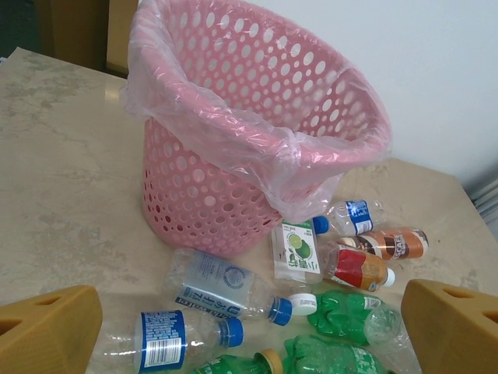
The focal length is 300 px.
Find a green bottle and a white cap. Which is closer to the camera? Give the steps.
Green bottle: at (267, 362), depth ≈ 32.6 cm
White cap: at (303, 301), depth ≈ 39.5 cm
Comparison: 32.6 < 39.5
Closer: green bottle
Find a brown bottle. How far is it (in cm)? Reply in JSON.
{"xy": [398, 243], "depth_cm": 51.6}
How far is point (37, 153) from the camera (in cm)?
42.5
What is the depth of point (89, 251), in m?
0.371
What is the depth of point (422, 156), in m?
0.821
